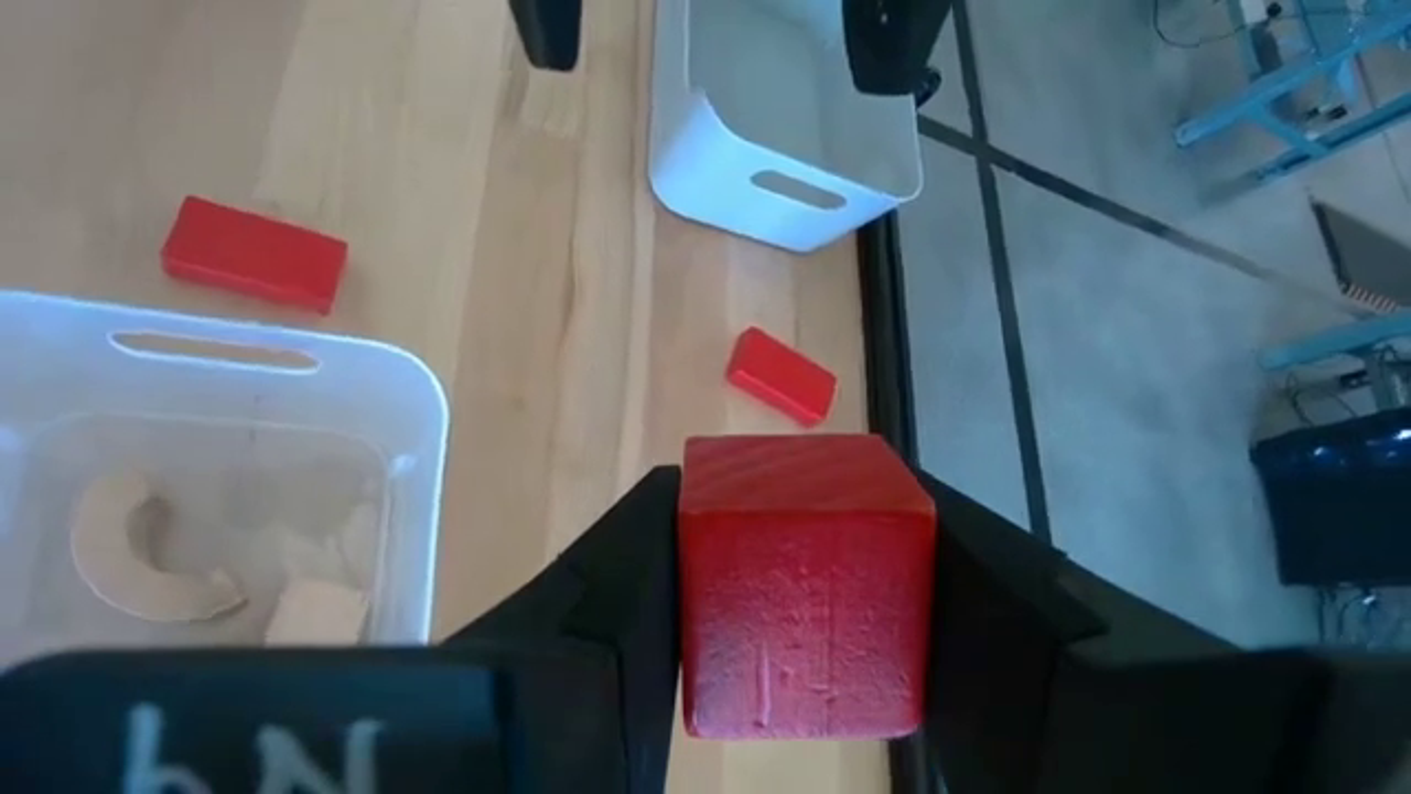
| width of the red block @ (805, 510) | 0.029 m. |
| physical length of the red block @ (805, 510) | 0.041 m. |
